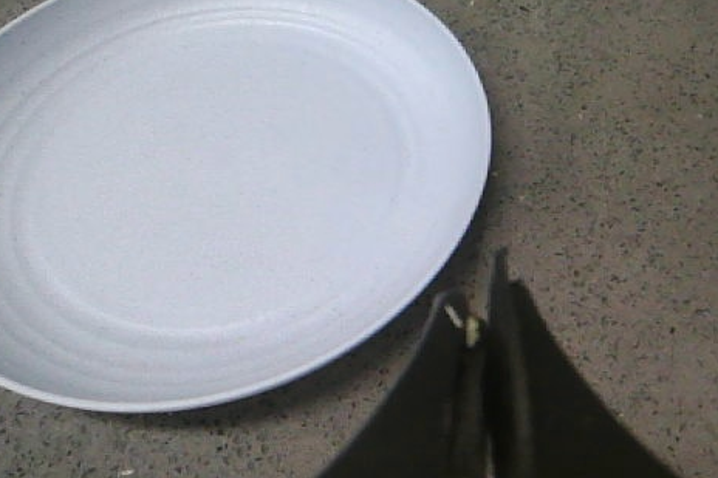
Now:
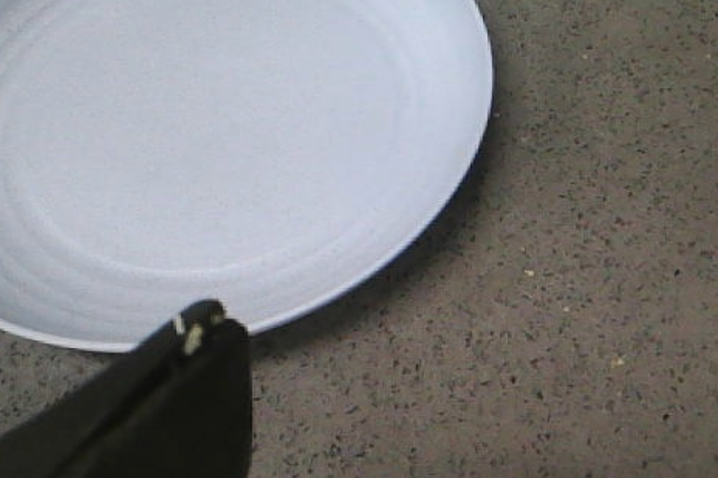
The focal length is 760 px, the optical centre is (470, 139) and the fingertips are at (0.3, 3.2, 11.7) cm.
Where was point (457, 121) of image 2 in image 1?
[456, 180]
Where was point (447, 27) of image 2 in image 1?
[447, 88]
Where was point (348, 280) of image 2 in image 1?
[348, 340]
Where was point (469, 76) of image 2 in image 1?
[468, 136]
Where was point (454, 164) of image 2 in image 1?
[453, 223]
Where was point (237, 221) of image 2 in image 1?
[240, 281]
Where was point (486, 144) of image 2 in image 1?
[485, 203]
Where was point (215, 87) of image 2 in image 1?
[221, 148]
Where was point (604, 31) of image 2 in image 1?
[598, 92]
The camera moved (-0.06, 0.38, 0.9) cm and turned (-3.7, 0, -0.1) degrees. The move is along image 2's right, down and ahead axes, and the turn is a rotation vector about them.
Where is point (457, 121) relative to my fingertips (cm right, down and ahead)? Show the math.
In image 1: (456, 180)
Lens distortion: small, but the parallax is too slight for a reliable depth
Estimated depth ≈ 29.8 cm
Right of the camera = (x − centre x) × depth ÷ focal length = (457 − 470) × 29.8 ÷ 760 = -0.5 cm
Down from the camera = (y − centre y) × depth ÷ focal length = (121 − 139) × 29.8 ÷ 760 = -0.7 cm
Offset = (right, down, depth) − fingertips = (-0.5, -0.7, 29.8) − (0.3, 3.2, 11.7) = (-0.8, -3.9, 18.1) cm
Would the fingertips close on that exact spot? no
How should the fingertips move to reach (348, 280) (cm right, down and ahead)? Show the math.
In image 1: (348, 340)
Lens distortion: small
With the camera's turn undone = (348, 340) rotated by (3.7, 0, 0.1) degrees = (349, 288)
Disparity in y = 288 − 280 = 8 px, too small to triangulate
Estimated depth ≈ 24.3 cm
Right of the camera = (x − centre x) × depth ÷ focal length = (348 − 470) × 24.3 ÷ 760 = -3.9 cm
Down from the camera = (y − centre y) × depth ÷ focal length = (280 − 139) × 24.3 ÷ 760 = 4.5 cm
Offset = (right, down, depth) − fingertips = (-3.9, 4.5, 24.3) − (0.3, 3.2, 11.7) = (-4.2, 1.3, 12.6) cm
Would the fingertips close on that exact spot? no
